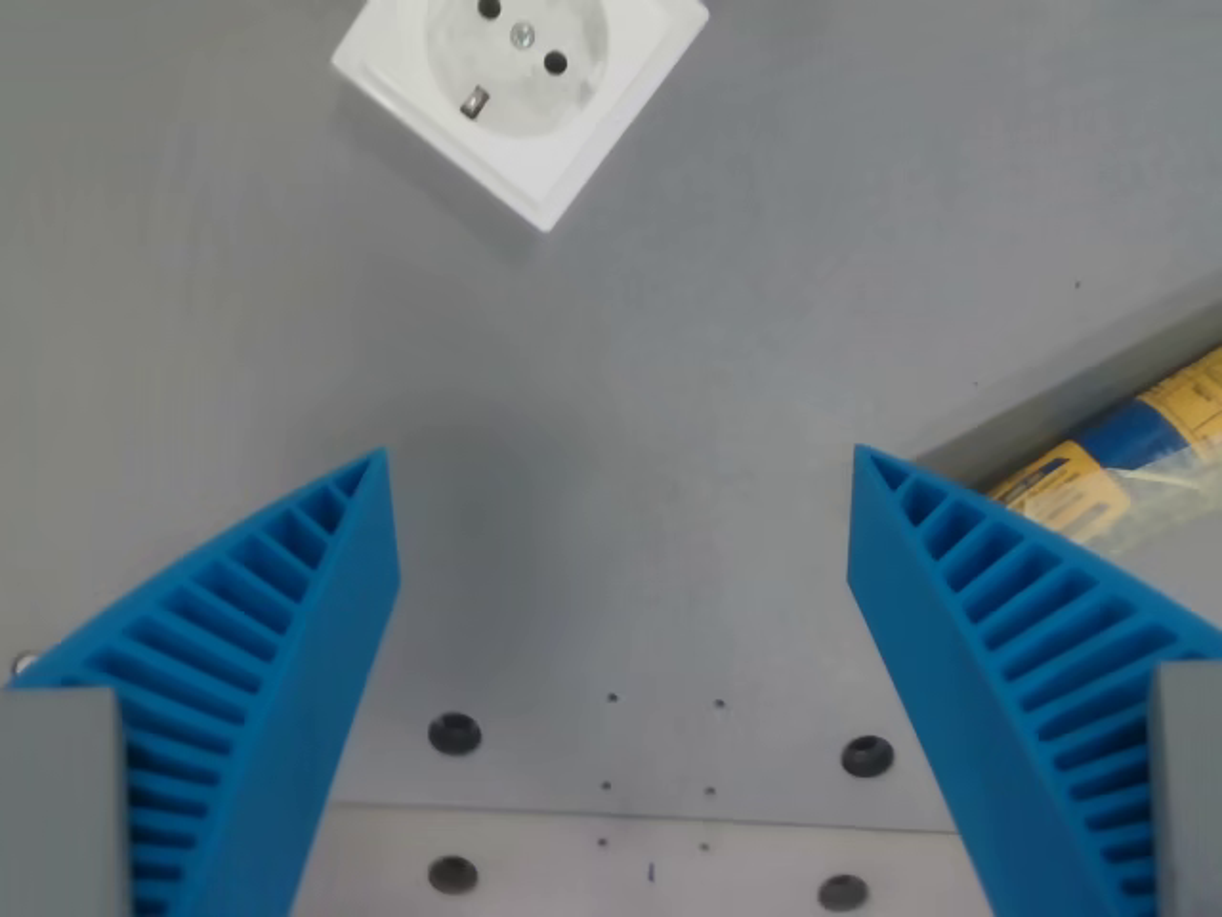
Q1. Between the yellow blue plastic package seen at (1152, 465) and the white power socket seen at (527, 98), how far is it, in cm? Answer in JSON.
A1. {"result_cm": 19.4}

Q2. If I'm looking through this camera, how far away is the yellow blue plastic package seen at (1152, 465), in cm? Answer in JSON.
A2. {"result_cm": 32.0}

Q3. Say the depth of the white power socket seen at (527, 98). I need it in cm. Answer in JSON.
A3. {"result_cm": 27.1}

